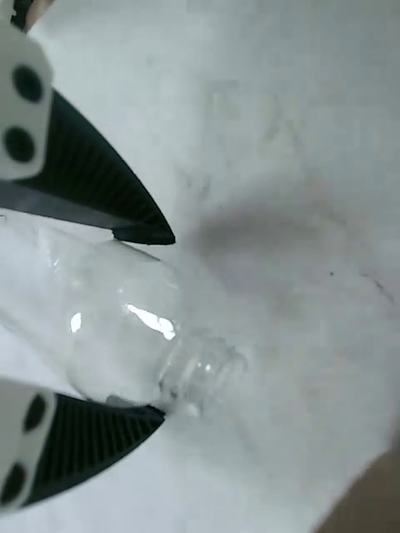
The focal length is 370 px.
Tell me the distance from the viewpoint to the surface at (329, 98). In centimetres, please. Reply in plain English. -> Looks like 12.2 cm.
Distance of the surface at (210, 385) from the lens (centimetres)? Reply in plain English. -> Its depth is about 13.1 cm.
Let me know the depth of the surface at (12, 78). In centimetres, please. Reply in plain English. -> About 6.9 cm.
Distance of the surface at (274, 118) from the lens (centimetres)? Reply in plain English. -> 13.2 cm or so.
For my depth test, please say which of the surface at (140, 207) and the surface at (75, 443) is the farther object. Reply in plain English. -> The surface at (140, 207), I'd say.
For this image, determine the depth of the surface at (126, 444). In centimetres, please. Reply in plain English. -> Depth: 10.9 cm.
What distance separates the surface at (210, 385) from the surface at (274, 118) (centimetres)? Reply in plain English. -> Approximately 9.6 cm.
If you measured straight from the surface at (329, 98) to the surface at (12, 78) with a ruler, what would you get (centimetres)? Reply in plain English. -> Straight line: 9.5 cm.
